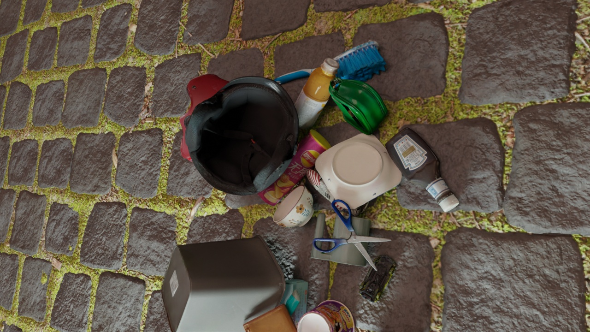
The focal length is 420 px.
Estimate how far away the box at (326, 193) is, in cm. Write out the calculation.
Opposite edges: (306, 174), (364, 211)
Actual span parallel to the image plane ≈ 15.9 cm
Span in the image = √((364 − 306)² + (211 − 174)²) = 69 px
Depth = focal length × actual span / span in the image = 420 × 15.9 / 69 = 96.8 cm
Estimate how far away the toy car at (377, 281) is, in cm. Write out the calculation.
Opposite edges: (389, 256), (365, 298)
Actual span parallel to the image plane ≈ 10.5 cm
Span in the image = √((389 − 365)² + (298 − 256)²) = 48 px
Depth = focal length × actual span / span in the image = 420 × 10.5 / 48 = 91.9 cm
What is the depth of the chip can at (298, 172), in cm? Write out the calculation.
Opposite edges: (322, 135), (265, 202)
Actual span parallel to the image plane ≈ 22.0 cm
Span in the image = √((322 − 265)² + (202 − 135)²) = 88 px
Depth = focal length × actual span / span in the image = 420 × 22.0 / 88 = 105.0 cm
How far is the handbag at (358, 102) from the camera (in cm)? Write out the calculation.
Opposite edges: (332, 80), (378, 126)
Actual span parallel to the image plane ≈ 14.9 cm
Span in the image = √((378 − 332)² + (126 − 80)²) = 65 px
Depth = focal length × actual span / span in the image = 420 × 14.9 / 65 = 96.3 cm
